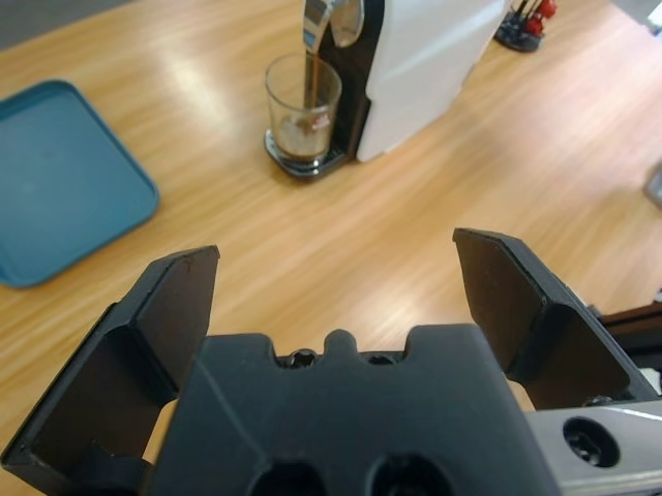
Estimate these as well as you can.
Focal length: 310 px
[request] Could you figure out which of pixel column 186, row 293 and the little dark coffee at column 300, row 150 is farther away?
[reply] That's the little dark coffee at column 300, row 150.
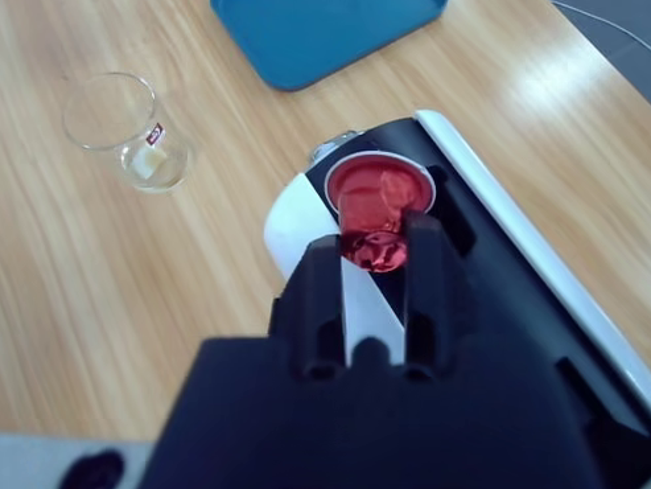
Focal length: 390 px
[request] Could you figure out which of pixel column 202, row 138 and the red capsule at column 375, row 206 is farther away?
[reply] That's pixel column 202, row 138.
